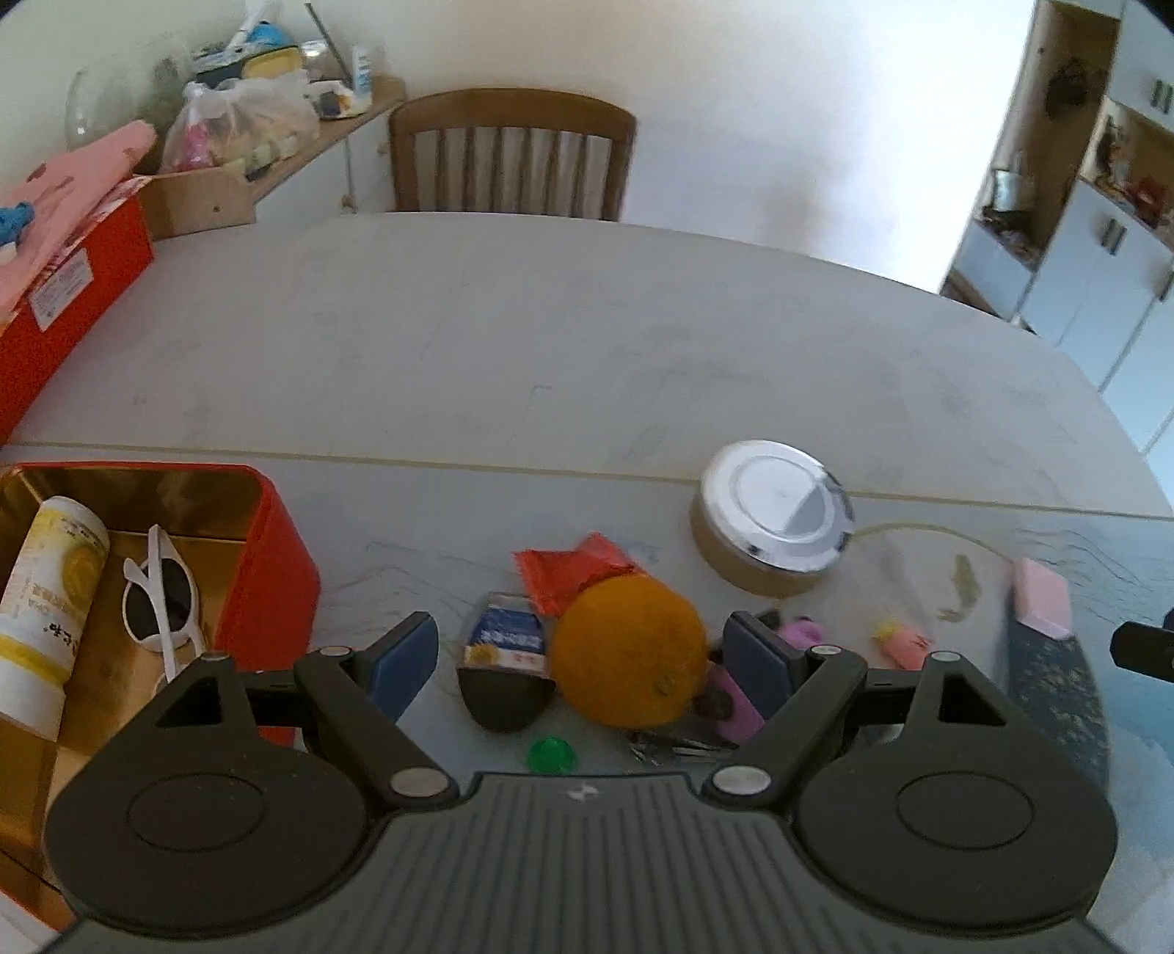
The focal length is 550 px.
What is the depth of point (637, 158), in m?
0.962
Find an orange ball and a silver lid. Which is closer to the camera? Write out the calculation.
Orange ball: pixel (629, 654), depth ≈ 16.5 cm
Silver lid: pixel (772, 501), depth ≈ 24.0 cm
Depths: 16.5 < 24.0
Closer: orange ball
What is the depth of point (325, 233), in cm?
42.9
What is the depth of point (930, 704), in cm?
7.0
